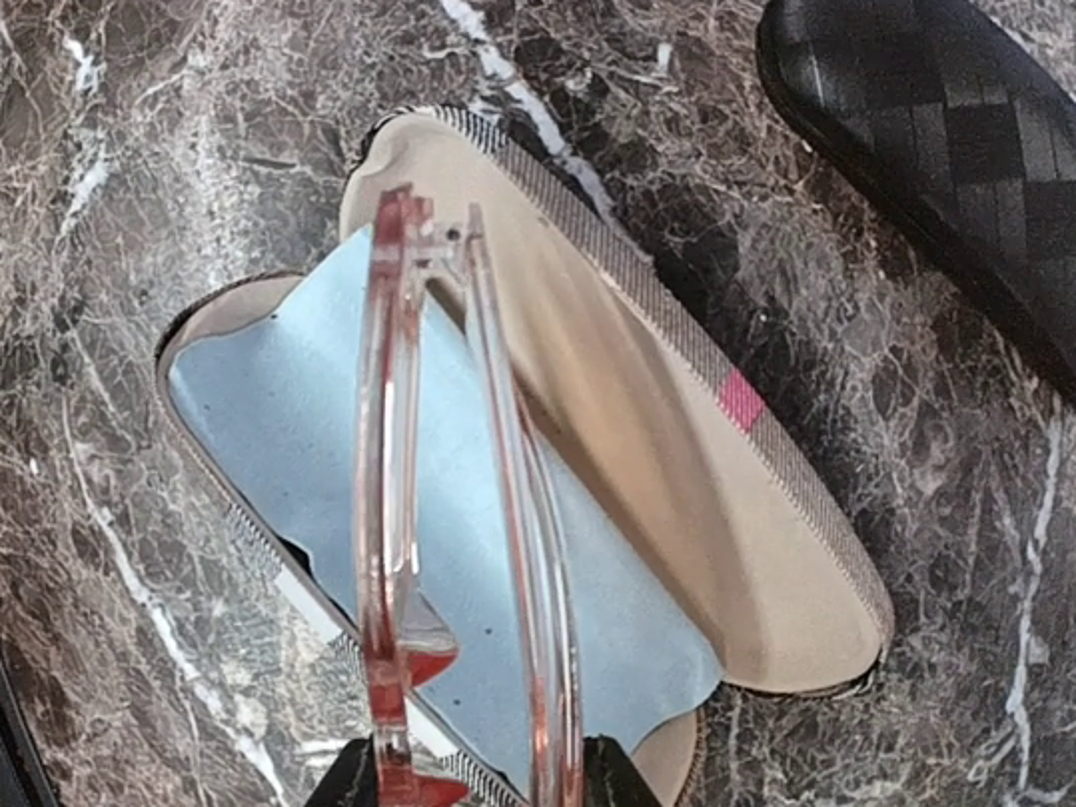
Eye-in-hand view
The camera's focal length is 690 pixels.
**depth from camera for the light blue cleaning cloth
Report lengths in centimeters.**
The camera is 14.0 cm from the light blue cleaning cloth.

